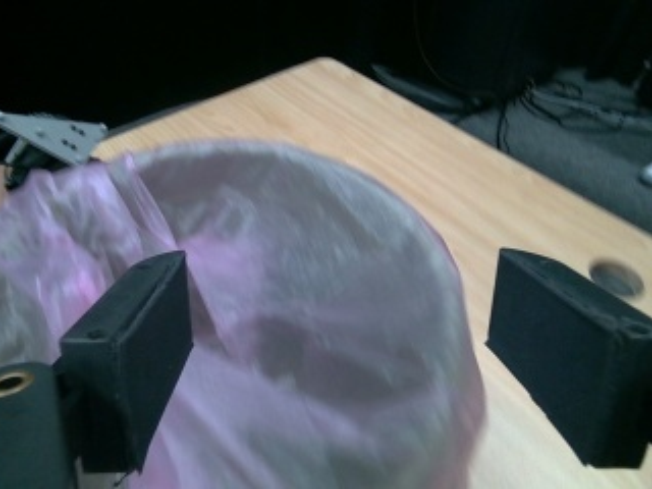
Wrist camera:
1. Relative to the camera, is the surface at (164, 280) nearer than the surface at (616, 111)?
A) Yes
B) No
A
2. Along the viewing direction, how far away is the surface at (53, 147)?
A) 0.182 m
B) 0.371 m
B
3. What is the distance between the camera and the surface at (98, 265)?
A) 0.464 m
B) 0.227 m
B
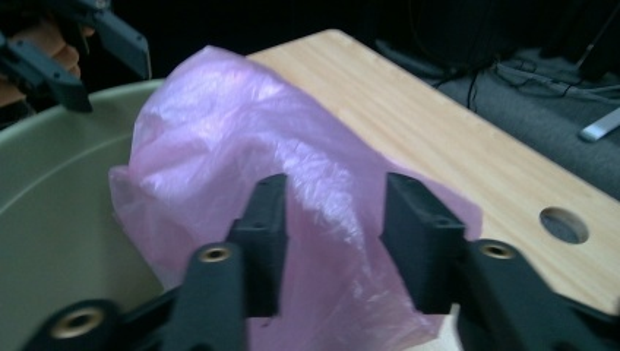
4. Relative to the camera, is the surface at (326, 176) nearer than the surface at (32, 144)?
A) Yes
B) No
A
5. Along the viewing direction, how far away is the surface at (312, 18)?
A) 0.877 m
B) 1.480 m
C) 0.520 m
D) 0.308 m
B
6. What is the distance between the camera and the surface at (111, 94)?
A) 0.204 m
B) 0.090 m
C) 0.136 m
A
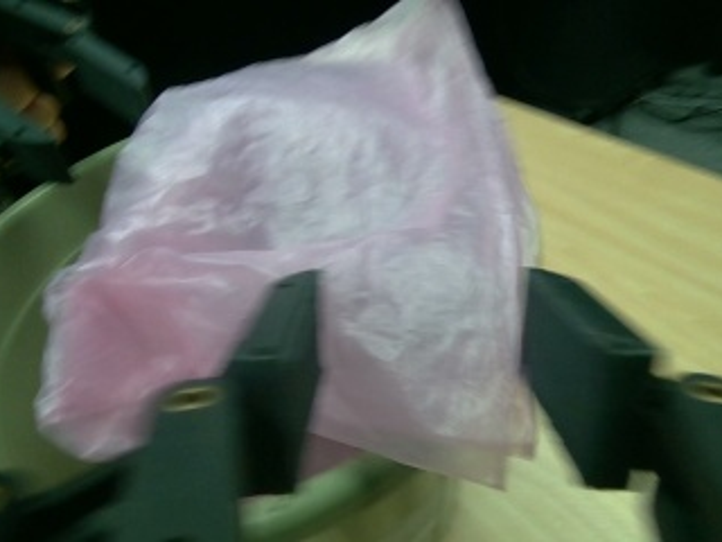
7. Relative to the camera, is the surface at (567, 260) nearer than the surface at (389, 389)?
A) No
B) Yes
A
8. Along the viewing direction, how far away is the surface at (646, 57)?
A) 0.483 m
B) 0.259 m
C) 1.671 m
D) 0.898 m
C
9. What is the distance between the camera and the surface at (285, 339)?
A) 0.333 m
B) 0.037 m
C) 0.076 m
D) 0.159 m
C
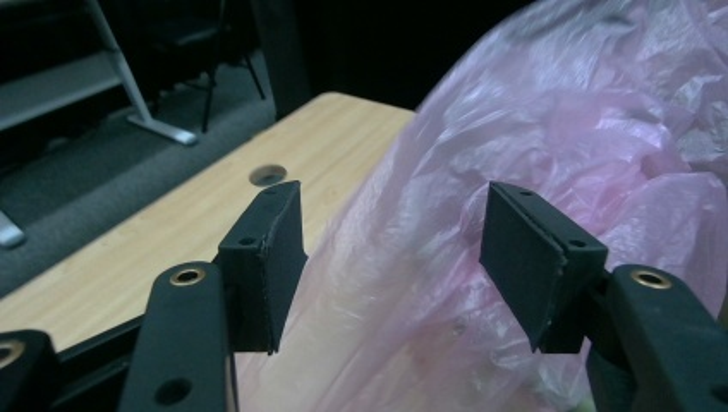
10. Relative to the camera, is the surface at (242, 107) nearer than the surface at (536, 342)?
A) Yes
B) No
B
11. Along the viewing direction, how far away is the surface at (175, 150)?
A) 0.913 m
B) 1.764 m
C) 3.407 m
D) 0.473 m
B
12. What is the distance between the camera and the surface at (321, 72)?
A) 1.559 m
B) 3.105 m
A
